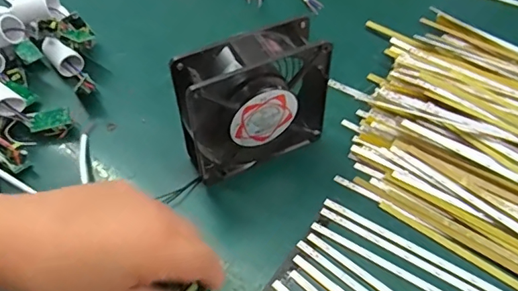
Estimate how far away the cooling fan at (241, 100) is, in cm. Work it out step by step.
Opposite edges: (178, 110), (332, 51)
Real size ~ 13.7 cm
Size in pixels = sqrt((332 - 178)**2 + (110 - 51)**2) = 165 px
Focal length ~ 490 px
Depth = focal length * real size / size in pixels = 490 * 13.7 / 165 = 40.7 cm
